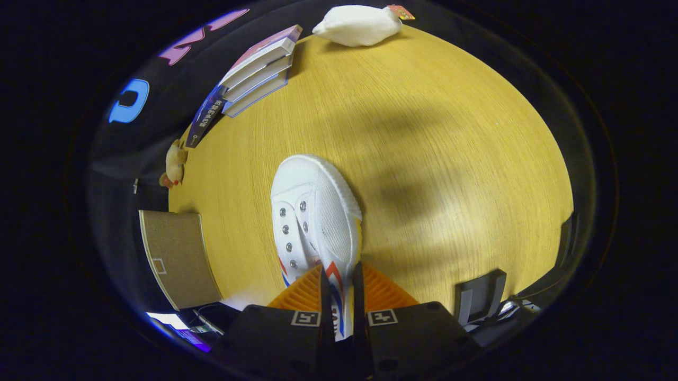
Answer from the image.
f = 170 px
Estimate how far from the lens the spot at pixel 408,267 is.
Around 15.4 cm
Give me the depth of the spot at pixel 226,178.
Around 27.6 cm
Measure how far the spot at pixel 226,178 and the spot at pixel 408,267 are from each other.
Around 33.8 cm
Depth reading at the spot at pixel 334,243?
Around 12.8 cm
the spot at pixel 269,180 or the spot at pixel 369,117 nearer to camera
The spot at pixel 369,117
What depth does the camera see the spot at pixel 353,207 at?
Around 14.1 cm
